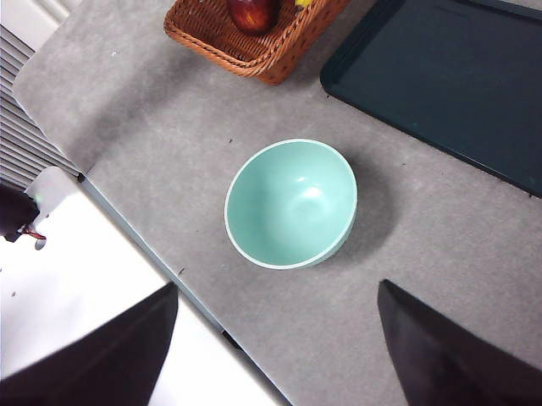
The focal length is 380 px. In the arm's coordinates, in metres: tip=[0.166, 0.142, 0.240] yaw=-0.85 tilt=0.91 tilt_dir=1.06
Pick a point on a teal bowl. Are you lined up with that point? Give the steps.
Teal bowl: at (292, 196)
Where the gripper would land if lowered vertically: (385, 356)
Offset right in the image ~ -0.068 m
Offset up in the image ~ 0.145 m
Image right, in the arm's axes = (cos(yaw), sin(yaw)) = (cos(-0.85), sin(-0.85)) = (0.660, -0.751)
Image up, in the arm's axes = (-sin(yaw), cos(yaw)) = (0.751, 0.660)
Move = offset right * image right + offset up * image up = -0.068 * (0.660, -0.751) + 0.145 * (0.751, 0.660) = (0.064, 0.147) m
Goal = tip + move = (0.166, 0.142) + (0.064, 0.147) = (0.230, 0.289) m
Length of the move = sqrt(0.064**2 + 0.147**2) = 0.160 m
Lined up (within 0.02 m)? 0.160 >= 0.02, so no
